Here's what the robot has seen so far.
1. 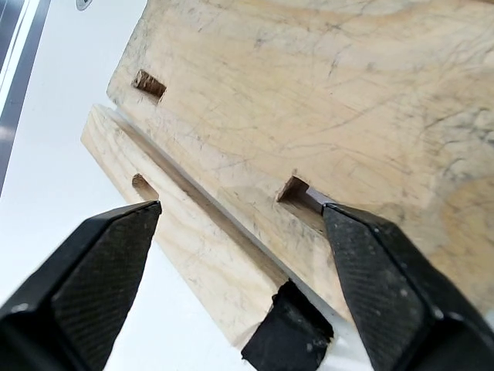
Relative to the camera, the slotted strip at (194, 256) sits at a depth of 0.135 m.
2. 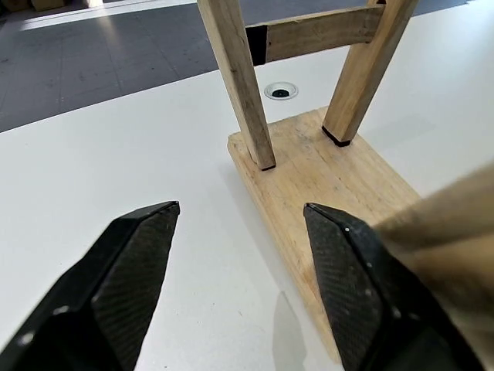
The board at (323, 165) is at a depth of 0.243 m.
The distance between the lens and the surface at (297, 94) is 0.390 m.
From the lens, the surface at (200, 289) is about 0.205 m away.
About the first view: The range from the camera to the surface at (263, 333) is 0.110 m.
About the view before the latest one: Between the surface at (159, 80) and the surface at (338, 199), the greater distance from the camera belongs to the surface at (159, 80).
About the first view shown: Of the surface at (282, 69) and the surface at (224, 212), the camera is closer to the surface at (282, 69).
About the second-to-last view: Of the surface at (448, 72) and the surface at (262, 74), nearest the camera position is the surface at (448, 72).
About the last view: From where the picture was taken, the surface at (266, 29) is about 0.153 m away.
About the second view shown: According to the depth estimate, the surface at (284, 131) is 0.272 m from the camera.
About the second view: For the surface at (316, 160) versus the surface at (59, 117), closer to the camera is the surface at (316, 160).
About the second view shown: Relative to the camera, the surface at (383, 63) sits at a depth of 0.192 m.
